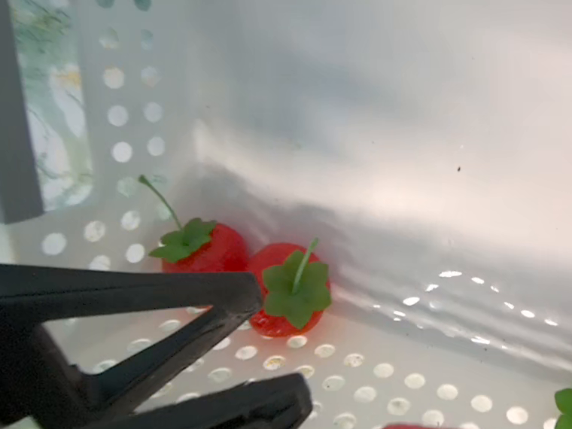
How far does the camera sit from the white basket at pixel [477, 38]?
Around 17.0 centimetres.
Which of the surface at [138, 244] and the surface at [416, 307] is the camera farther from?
The surface at [138, 244].
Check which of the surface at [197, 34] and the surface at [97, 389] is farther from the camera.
The surface at [197, 34].
